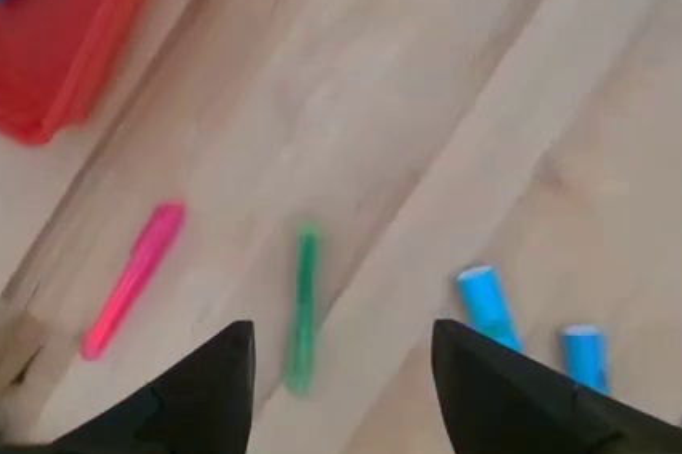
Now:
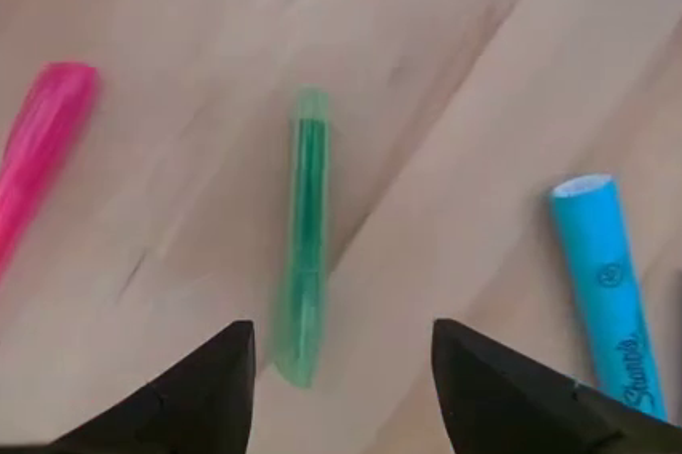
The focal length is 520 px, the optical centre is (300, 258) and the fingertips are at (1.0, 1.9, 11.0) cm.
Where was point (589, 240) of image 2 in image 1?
[479, 306]
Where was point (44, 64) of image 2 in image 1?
[157, 203]
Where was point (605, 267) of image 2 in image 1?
[490, 324]
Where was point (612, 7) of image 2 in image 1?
[490, 166]
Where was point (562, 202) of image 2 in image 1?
[464, 281]
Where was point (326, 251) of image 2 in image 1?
[317, 310]
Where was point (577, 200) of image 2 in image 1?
[472, 280]
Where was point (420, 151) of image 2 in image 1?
[373, 252]
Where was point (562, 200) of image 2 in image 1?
[464, 280]
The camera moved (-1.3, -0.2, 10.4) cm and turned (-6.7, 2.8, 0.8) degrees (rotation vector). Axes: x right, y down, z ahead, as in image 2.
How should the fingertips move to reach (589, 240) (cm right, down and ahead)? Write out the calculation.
In image 1: (479, 306)
Lens distortion: small
Without the rotation = (479, 306) rotated by (6.7, -2.8, -0.8) degrees = (451, 242)
Disparity in x = 451 - 589 = -138 px
Pixels from centre = 451 - 300 = 151 px
Depth = (focal length * move right - pixels from centre * move ahead) / disparity = (520 * (-1.3) - 151 * 10.4) / (-138) = (-676 - 1570.4) / (-138) = -2246.4 / (-138) = 16.3 cm
Right of the camera = (x - centre x) * depth / focal length = (589 - 300) * 16.3 / 520 = 9.1 cm
Down from the camera = (y - centre y) * depth / focal length = (240 - 258) * 16.3 / 520 = -0.6 cm
Offset = (right, down, depth) - fingertips = (9.1, -0.6, 16.3) - (1.0, 1.9, 11.0) = (8.1, -2.5, 5.3) cm
Between the fingers? no
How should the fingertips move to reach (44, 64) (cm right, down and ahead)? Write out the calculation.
In image 1: (157, 203)
Lens distortion: small
Without the rotation = (157, 203) rotated by (6.7, -2.8, -0.8) degrees = (125, 141)
Disparity in x = 125 - 44 = 81 px
Pixels from centre = 125 - 300 = -175 px
Depth = (focal length * move right - pixels from centre * move ahead) / disparity = (520 * (-1.3) - (-175) * 10.4) / 81 = (-676 - (-1820)) / 81 = 1144 / 81 = 14.1 cm
Right of the camera = (x - centre x) * depth / focal length = (44 - 300) * 14.1 / 520 = -6.9 cm
Down from the camera = (y - centre y) * depth / focal length = (64 - 258) * 14.1 / 520 = -5.3 cm
Offset = (right, down, depth) - fingertips = (-6.9, -5.3, 14.1) - (1.0, 1.9, 11.0) = (-7.9, -7.2, 3.1) cm
Between the fingers? no
